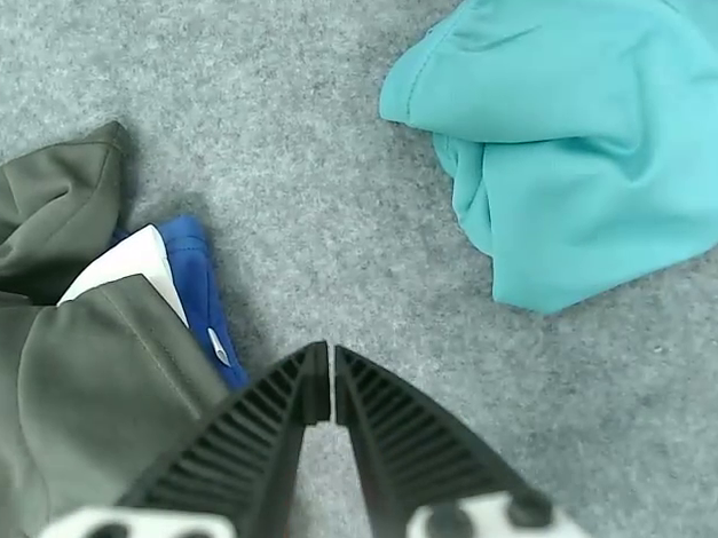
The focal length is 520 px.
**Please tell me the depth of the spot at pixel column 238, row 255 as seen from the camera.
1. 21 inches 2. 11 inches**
2

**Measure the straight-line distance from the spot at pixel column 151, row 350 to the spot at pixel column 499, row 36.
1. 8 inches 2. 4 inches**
1

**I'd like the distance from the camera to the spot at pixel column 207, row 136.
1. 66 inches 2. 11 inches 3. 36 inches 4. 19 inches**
2

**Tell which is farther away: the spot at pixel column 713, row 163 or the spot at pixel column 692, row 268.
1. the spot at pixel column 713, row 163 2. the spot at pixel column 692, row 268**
2

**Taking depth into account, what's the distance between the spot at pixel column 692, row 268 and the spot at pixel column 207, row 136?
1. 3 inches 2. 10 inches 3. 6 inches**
2

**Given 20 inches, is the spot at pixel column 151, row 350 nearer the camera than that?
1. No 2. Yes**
2

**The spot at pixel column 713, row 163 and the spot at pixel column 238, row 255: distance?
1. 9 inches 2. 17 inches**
1

